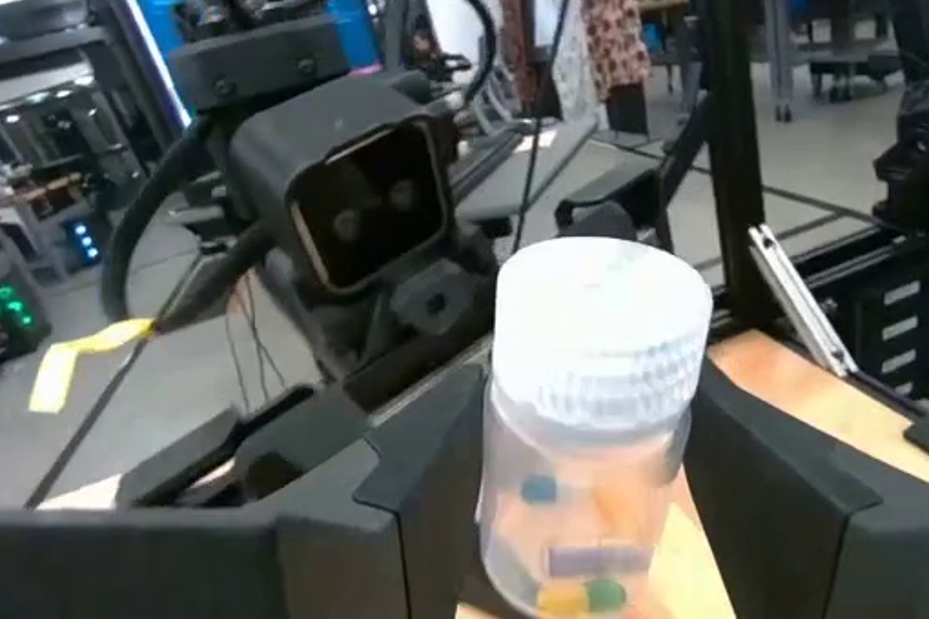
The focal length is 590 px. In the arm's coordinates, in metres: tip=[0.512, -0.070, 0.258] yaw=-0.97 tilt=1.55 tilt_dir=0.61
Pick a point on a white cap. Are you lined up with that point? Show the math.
White cap: pixel (603, 301)
Spot straight below the gripper: (576, 399)
Gap right in the picture ~ 0.008 m
Gap up in the picture ~ -0.014 m (measured parallel to the ground, though from here the point appears above the landing spot)
Picture right, in the arm's axes = (cos(yaw), sin(yaw)) = (cos(-0.97), sin(-0.97)) = (0.565, -0.825)
Picture up, in the arm's axes = (-sin(yaw), cos(yaw)) = (0.825, 0.565)
Move = gap right * picture right + gap up * picture up = 0.008 * (0.565, -0.825) + (-0.014) * (0.825, 0.565) = (-0.007, -0.015) m
New position = tip + move = (0.512, -0.070) + (-0.007, -0.015) = (0.505, -0.085) m
Length of the move = sqrt((-0.007)**2 + (-0.015)**2) = 0.017 m
Lined up (within 0.02 m)? 0.017 < 0.02, so yes
